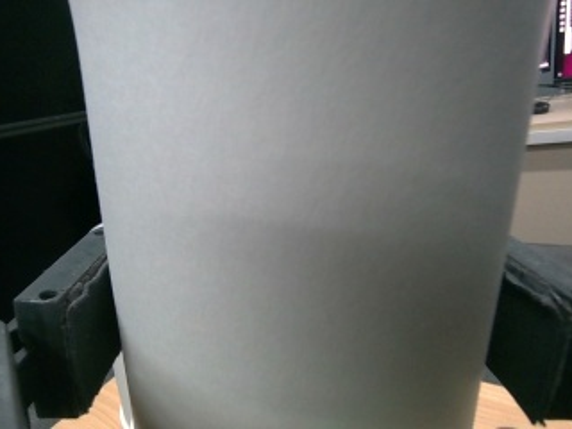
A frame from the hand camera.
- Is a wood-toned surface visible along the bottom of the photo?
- Yes, a wood-toned surface is visible at the bottom.
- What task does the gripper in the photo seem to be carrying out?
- It seems to be grasping a cup between its two jaws.
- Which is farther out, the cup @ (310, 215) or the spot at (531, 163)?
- The spot at (531, 163)
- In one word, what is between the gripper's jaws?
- Cup
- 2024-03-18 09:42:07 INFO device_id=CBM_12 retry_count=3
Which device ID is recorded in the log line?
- CBM_12
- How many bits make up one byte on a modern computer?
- Eight bits
